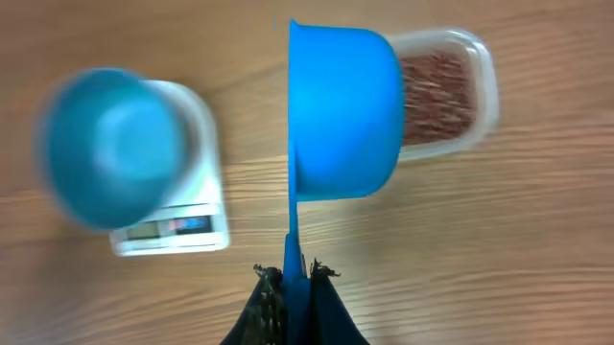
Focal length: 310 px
I want the depth gap: how far behind the scoop at pixel <346, 109> is the beans at pixel <441, 96> in inches? Leave out the unit.
=> 8.0
Along the viewing direction, how far away is the point at <489, 222> in inches? Leave out the unit.
=> 13.9
is the camera less than 20in away from the point at <527, 64>
=> yes
Does the gap between the lens and the point at <560, 38> exceed 6in?
=> yes
What depth would a depth sensor at the camera report for the point at <204, 316> in inches? Leave out the unit.
=> 16.5
